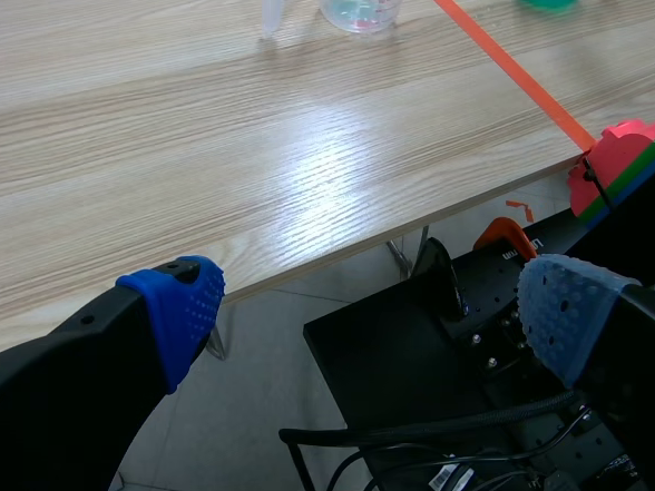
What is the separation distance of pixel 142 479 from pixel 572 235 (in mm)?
859

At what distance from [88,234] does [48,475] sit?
23.6cm

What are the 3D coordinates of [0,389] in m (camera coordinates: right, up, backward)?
(-0.045, -0.020, -0.060)

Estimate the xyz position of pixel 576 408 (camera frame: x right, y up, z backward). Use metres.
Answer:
(0.259, -0.169, -0.441)

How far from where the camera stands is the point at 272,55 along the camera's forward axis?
379 mm

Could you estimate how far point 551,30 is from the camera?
43.8cm

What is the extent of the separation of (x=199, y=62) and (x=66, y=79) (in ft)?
0.333

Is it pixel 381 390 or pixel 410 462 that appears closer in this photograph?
pixel 410 462

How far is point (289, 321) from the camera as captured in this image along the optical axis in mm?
1007

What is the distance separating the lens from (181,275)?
4.13 inches

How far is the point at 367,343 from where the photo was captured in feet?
1.635

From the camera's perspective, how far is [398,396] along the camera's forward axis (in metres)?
0.468

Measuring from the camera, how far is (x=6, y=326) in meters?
0.241

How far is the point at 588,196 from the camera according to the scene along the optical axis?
0.358m

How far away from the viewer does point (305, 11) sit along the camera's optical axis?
0.415 metres

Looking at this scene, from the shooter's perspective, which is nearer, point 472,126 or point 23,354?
point 23,354

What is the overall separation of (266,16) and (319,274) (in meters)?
0.748

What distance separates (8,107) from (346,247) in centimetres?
26.7

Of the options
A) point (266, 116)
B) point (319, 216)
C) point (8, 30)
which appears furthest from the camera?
point (8, 30)

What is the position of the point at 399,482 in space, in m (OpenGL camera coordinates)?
(0.070, -0.231, -0.415)

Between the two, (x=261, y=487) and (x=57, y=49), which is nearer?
(x=57, y=49)

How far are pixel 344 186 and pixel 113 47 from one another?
0.231 m

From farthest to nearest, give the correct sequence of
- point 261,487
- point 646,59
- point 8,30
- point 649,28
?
point 261,487 > point 649,28 > point 646,59 > point 8,30
